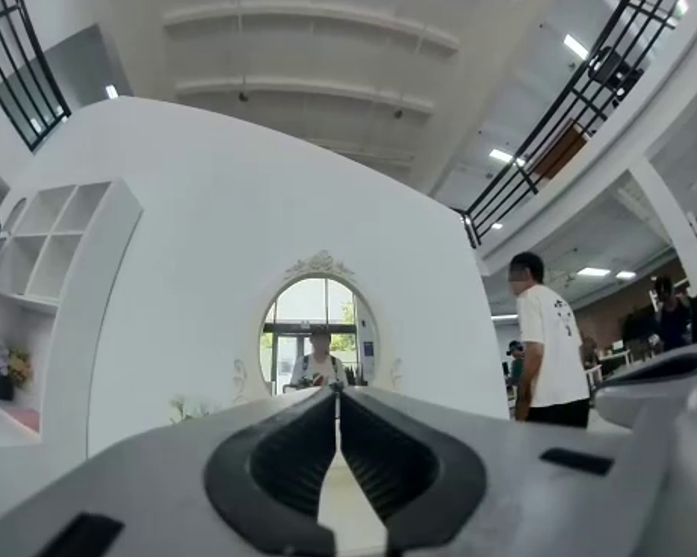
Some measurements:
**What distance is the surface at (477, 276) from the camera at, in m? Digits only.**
1.199

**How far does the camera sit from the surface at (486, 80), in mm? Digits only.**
2815

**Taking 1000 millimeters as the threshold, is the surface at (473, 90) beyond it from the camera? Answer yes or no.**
yes

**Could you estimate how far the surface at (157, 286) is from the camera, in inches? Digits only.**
30.6

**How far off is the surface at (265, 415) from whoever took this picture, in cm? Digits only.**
7.5

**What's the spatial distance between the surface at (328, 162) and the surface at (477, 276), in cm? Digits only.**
110.8

